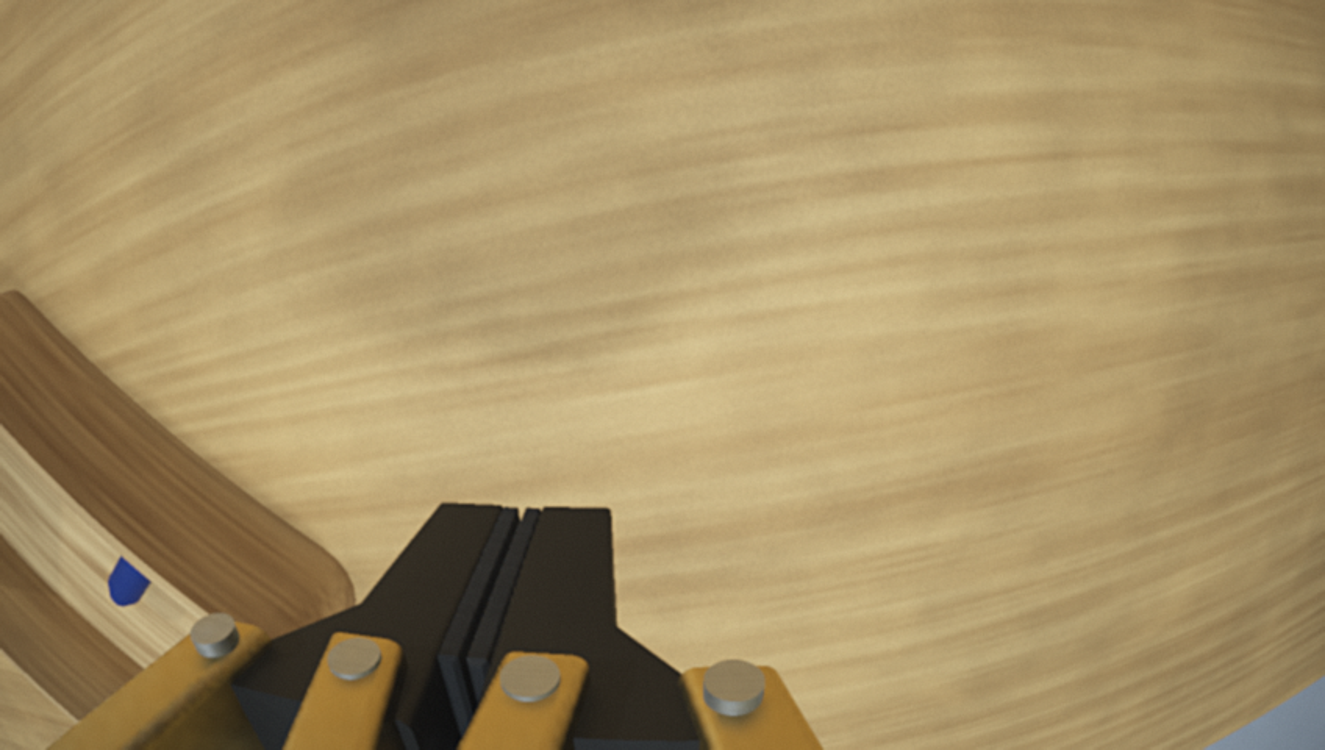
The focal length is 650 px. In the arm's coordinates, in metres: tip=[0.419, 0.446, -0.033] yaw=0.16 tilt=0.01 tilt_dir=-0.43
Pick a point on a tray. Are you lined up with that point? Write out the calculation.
Tray: pixel (133, 513)
Going straight down, the gripper lands at: (587, 396)
Offset right in the image ≈ -0.109 m
Offset up in the image ≈ -0.019 m
Image right, in the arm's axes = (cos(yaw), sin(yaw)) = (cos(0.16), sin(0.16)) = (0.987, 0.159)
Image up, in the arm's axes = (-sin(yaw), cos(yaw)) = (-0.159, 0.987)
Move = offset right × image right + offset up × image up = -0.109 × (0.987, 0.159) + (-0.019) × (-0.159, 0.987) = (-0.105, -0.036) m
Target = tip + move = (0.419, 0.446) + (-0.105, -0.036) = (0.314, 0.410) m
Length of the move = √((-0.105)² + (-0.036)²) = 0.111 m
Lined up (within 0.02 m)? 0.111 ≥ 0.02, so no
